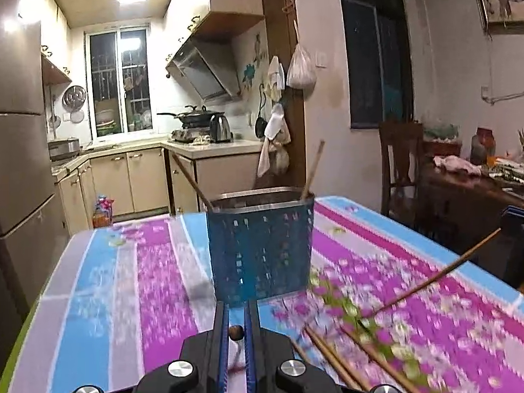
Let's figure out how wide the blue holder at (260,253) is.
140 mm

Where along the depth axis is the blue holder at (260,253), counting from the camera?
I'd say 398 mm.

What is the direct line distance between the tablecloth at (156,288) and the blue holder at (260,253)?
Estimated: 187 mm.

